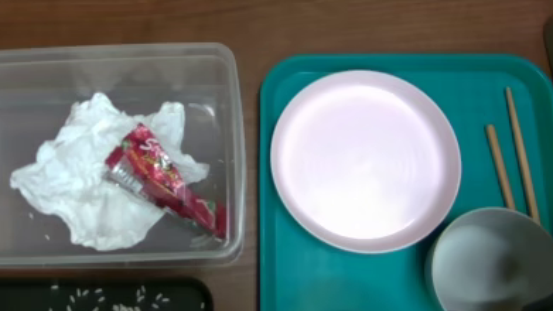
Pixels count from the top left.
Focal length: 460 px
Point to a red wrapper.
(163, 178)
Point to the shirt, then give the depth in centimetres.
I'd need a view that shows the shirt, and this one doesn't.
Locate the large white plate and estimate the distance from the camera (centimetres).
(365, 160), 47 centimeters
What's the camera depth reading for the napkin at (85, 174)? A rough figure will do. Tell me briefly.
Looking through the camera, the napkin at (85, 174) is about 46 centimeters away.
